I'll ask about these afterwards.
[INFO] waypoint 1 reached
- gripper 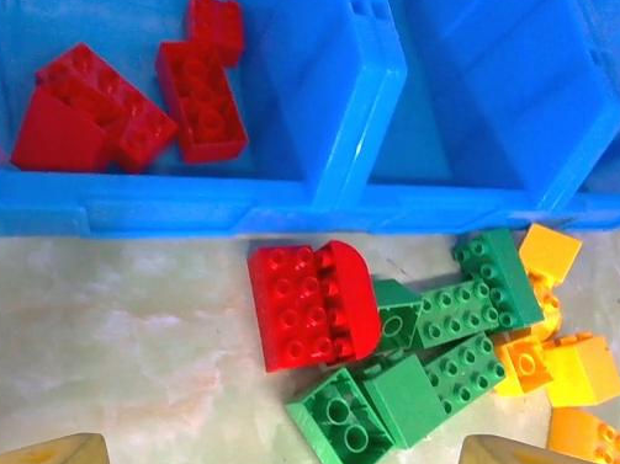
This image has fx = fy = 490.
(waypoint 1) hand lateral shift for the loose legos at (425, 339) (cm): right 8.1
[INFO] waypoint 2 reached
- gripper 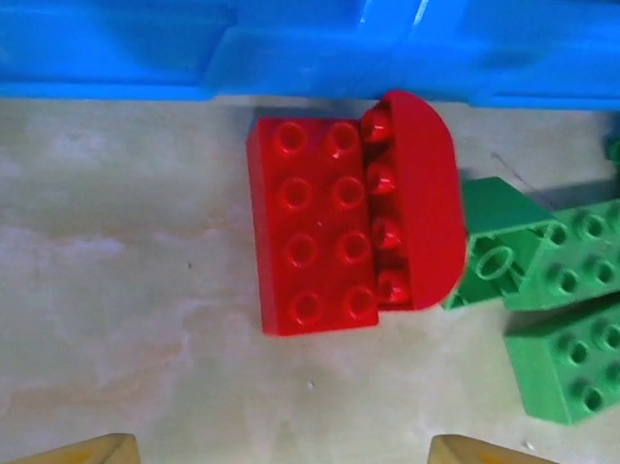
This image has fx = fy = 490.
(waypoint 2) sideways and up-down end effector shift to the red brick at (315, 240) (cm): right 0.8, up 1.4
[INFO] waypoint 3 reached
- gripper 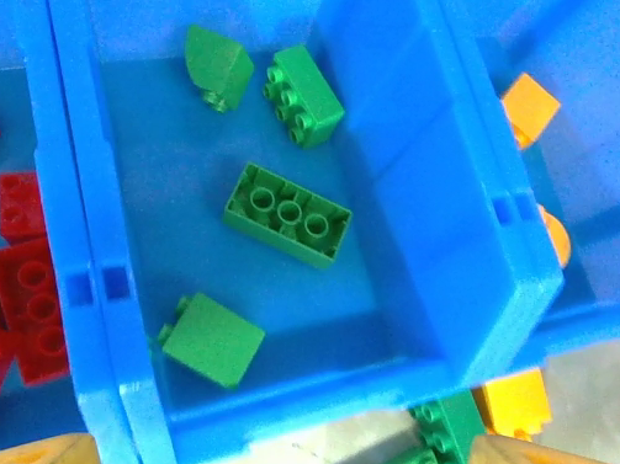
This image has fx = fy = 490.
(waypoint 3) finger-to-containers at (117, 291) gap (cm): 7.4
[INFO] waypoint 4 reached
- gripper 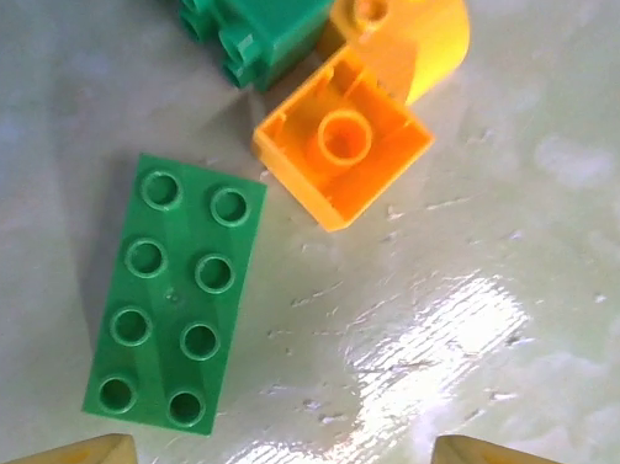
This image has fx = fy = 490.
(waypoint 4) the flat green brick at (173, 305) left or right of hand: left
